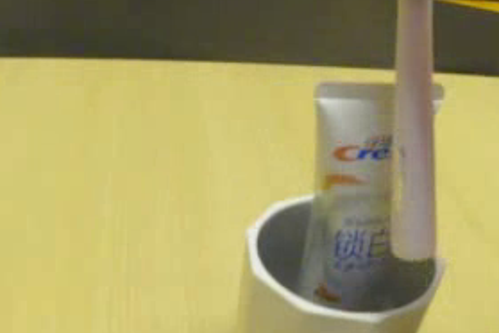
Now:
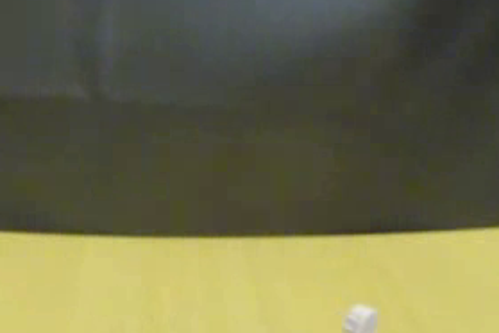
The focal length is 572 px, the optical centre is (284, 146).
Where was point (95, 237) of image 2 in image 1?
[205, 65]
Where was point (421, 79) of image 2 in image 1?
out of view
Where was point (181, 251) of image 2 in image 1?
[301, 80]
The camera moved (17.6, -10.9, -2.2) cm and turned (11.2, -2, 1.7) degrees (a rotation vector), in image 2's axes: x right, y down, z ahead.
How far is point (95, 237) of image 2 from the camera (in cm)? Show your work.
Same point in image 1: (205, 65)
Lens distortion: too large to triangulate
Estimated depth ≈ 72.2 cm
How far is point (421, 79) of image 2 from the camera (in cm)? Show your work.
Same point in image 1: out of view, so can't triangulate
Estimated depth ≈ 72.0 cm
